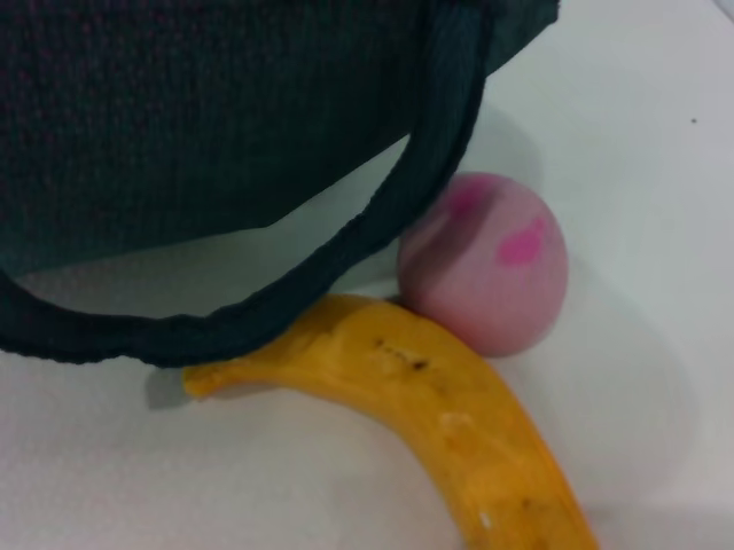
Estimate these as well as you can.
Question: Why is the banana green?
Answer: The banana isn't green; it's yellow-orange with a few dark marks.

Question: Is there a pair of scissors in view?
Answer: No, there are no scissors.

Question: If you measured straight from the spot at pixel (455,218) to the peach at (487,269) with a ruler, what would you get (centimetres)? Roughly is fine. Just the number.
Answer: 2

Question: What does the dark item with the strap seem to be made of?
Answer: It seems to be made of woven fabric.

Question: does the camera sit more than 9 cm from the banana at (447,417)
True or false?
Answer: True.

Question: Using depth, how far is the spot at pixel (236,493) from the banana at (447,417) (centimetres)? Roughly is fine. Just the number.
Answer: 7

